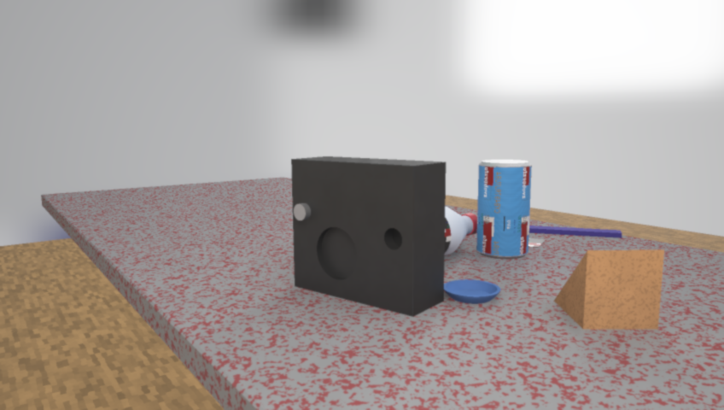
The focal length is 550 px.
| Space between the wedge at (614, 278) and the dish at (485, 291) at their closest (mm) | 52 |
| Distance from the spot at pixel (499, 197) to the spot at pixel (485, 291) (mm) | 165 |
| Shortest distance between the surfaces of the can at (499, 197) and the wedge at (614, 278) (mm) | 158 |
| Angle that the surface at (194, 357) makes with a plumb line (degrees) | 0 |
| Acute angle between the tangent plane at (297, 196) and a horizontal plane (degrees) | 90 |
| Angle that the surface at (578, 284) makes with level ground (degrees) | 90 |
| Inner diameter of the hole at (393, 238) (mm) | 20 |
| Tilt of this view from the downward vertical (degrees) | 81 |
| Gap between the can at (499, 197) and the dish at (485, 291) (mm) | 134 |
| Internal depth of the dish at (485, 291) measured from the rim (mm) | 8 |
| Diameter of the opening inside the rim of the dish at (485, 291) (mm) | 50 |
